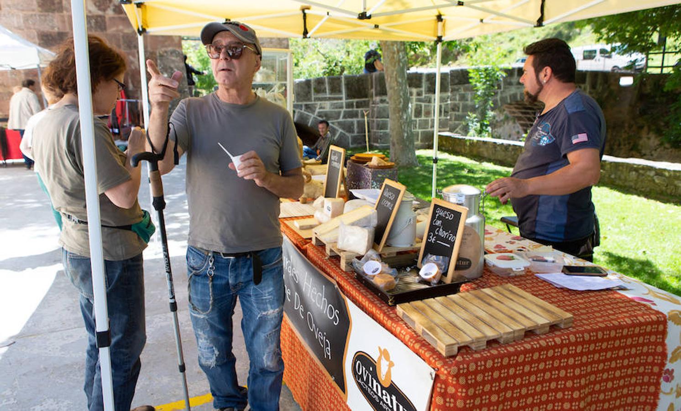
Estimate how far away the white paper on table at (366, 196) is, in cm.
277.9
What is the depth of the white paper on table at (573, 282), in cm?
196.5
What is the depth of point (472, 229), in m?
1.94
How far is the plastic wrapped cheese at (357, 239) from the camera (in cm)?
213.1
